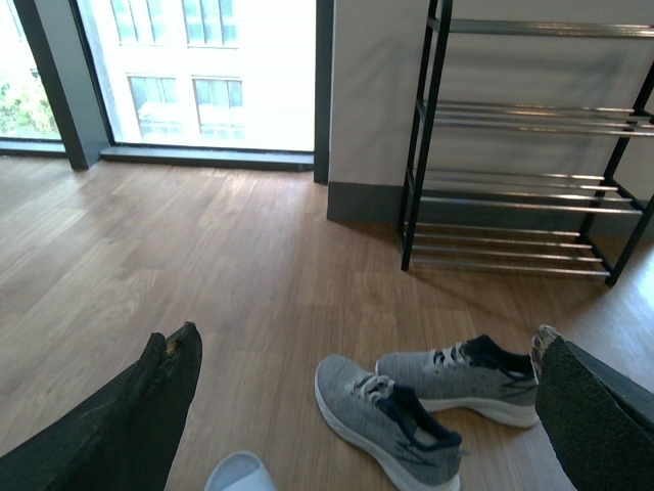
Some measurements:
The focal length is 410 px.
Question: Estimate the distance that separates the spot at (147, 185) and the spot at (53, 192). In meters, please.
Answer: About 0.29 metres

Question: Depth of the spot at (53, 192) minus depth of the spot at (482, 449)? In meters, please.
Answer: About 0.74 metres

Question: From where this photo was taken, how far away is the spot at (83, 65)? In meters, please.
Answer: About 1.41 metres

Question: what depth is the spot at (147, 185) at
In meters, please.
Answer: About 1.37 metres

Question: Any idea how far the spot at (482, 449) is from the spot at (489, 423)? In meters, please.
Answer: About 0.05 metres

Question: Is the spot at (236, 244) more distant from the camera than 2 metres?
Answer: No

Question: From the camera, how far is the spot at (9, 138)? In meters, please.
Answer: About 1.69 metres

